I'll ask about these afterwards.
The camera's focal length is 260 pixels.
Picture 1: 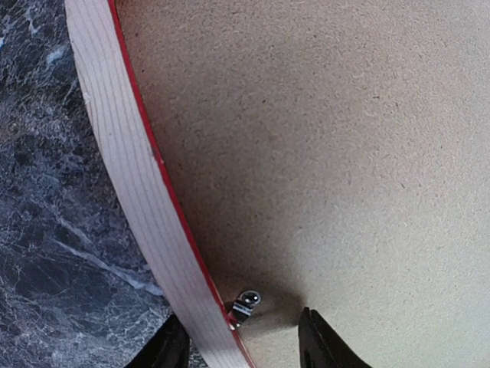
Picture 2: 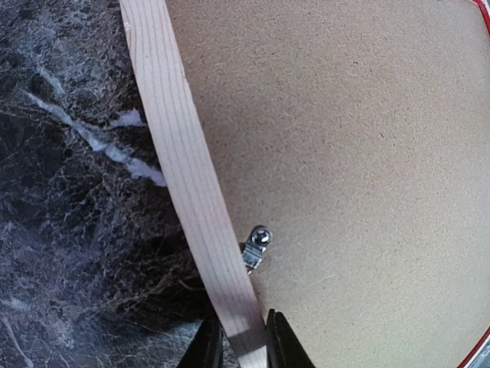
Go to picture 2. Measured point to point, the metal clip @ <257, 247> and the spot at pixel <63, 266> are 8.0cm apart.
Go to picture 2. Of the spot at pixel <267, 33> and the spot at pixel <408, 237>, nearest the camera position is the spot at pixel <267, 33>.
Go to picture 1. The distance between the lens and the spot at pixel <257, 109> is 8.4cm.
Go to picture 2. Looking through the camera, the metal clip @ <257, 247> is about 10.1cm away.
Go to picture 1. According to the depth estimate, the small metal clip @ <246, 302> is 9.5cm from the camera.
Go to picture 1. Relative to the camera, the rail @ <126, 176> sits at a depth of 7.6cm.
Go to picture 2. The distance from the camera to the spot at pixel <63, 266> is 8.7cm.
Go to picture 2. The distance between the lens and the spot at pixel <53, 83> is 8.0cm.
